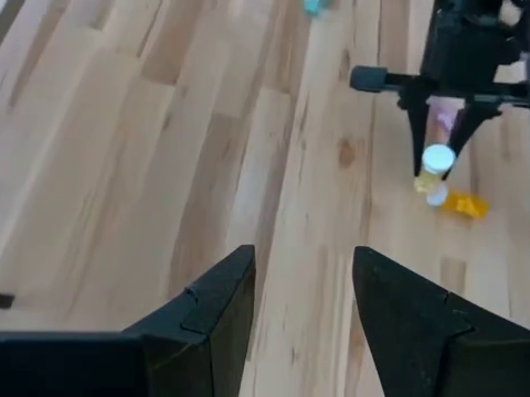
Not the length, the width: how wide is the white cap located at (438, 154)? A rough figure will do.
Looks like 3 cm.
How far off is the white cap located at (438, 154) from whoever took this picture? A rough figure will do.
35 cm from the camera.
